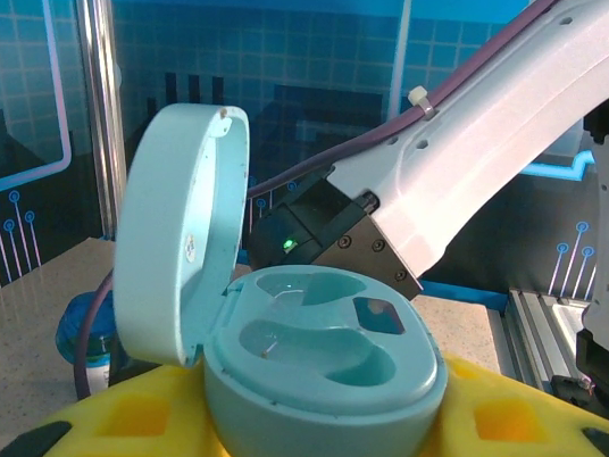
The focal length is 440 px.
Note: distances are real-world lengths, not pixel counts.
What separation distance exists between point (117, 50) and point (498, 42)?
2.296 ft

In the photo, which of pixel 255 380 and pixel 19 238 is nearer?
pixel 255 380

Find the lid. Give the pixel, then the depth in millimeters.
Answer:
(181, 251), 65 millimeters

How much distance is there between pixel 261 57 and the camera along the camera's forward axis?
0.69m

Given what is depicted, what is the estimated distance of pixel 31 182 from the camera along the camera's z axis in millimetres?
681

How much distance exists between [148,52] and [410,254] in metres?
0.68

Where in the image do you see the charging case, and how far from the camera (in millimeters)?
[330, 405], 62 millimeters

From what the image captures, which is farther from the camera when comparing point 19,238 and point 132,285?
point 19,238

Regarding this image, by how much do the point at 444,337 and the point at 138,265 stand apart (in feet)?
1.94

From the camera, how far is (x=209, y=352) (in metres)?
0.07

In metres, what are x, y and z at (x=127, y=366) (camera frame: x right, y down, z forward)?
(-0.077, 0.060, 0.196)

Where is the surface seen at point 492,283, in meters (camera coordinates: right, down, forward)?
(0.313, 0.091, 0.728)

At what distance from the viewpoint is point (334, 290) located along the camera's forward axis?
99 millimetres

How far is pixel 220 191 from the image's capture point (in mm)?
99

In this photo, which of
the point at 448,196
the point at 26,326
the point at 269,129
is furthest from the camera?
the point at 269,129

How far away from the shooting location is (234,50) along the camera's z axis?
27.42 inches

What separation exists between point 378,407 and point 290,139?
2.258ft

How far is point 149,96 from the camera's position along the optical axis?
0.76 m

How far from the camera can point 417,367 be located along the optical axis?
7.1cm
